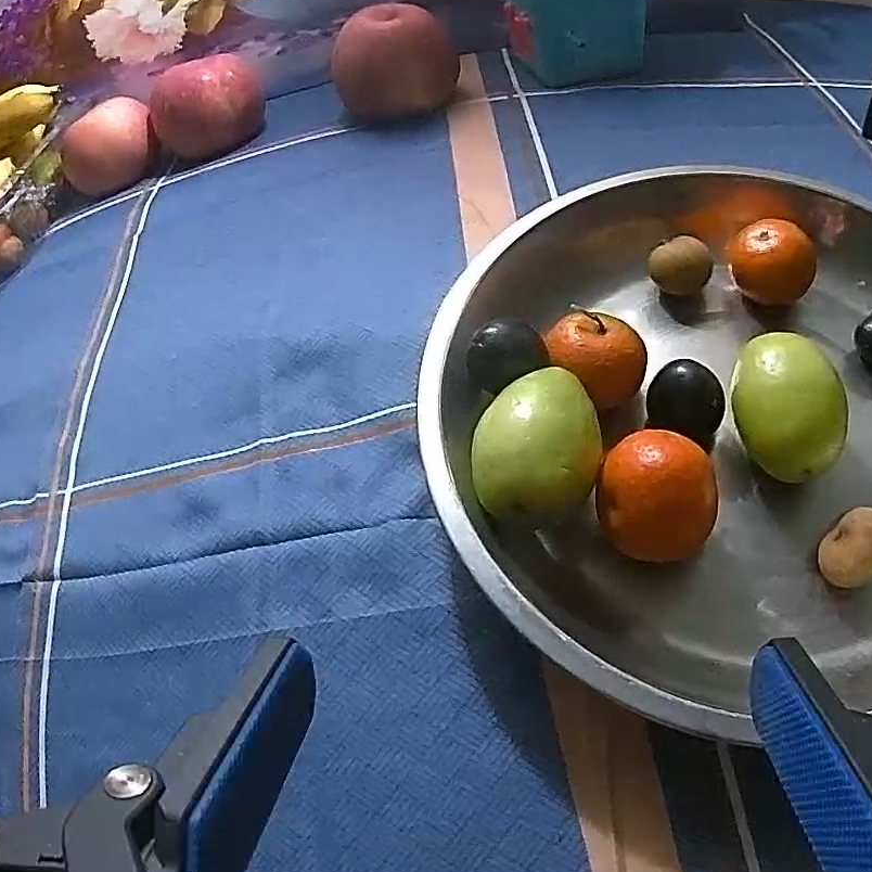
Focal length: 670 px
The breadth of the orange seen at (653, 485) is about 35 mm.
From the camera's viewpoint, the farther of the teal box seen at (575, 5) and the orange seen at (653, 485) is the teal box.
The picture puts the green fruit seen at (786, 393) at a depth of 198 mm.
